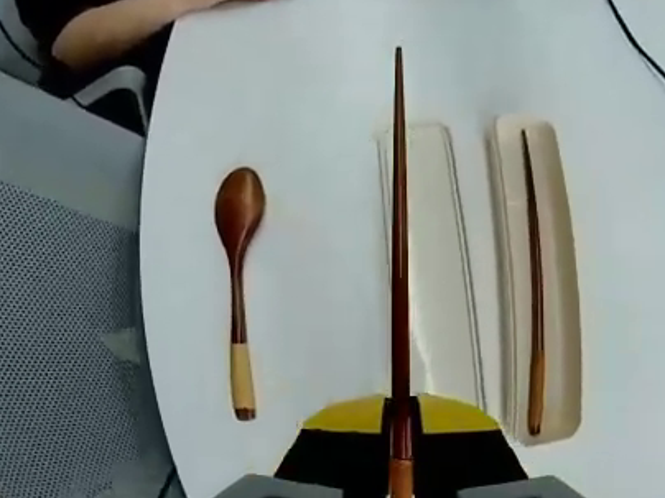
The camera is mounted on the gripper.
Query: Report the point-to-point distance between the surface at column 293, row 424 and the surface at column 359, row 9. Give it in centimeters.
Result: 37.8
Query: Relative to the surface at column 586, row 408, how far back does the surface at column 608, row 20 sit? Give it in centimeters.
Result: 7.5
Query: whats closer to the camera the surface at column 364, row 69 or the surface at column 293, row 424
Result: surface at column 293, row 424
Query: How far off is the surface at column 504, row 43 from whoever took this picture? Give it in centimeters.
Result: 26.7
